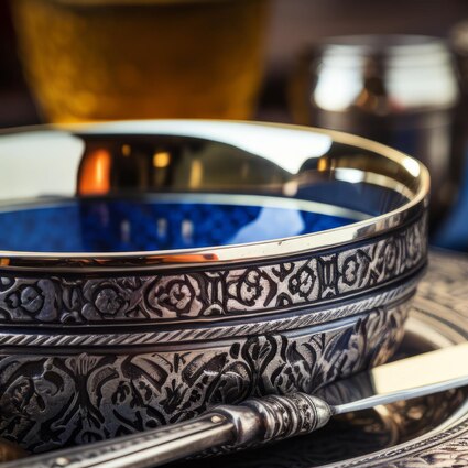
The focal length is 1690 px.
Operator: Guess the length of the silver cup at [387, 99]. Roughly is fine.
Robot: 8cm.
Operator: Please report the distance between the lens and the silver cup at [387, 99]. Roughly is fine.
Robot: 68cm.
